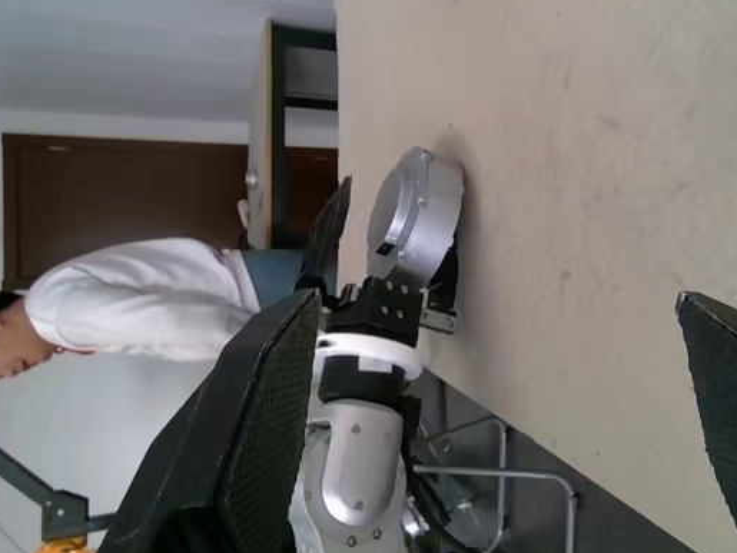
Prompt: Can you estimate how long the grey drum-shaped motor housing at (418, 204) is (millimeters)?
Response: Roughly 77 mm.

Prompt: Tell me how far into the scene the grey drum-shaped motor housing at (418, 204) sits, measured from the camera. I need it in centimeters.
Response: Roughly 32.4 cm.

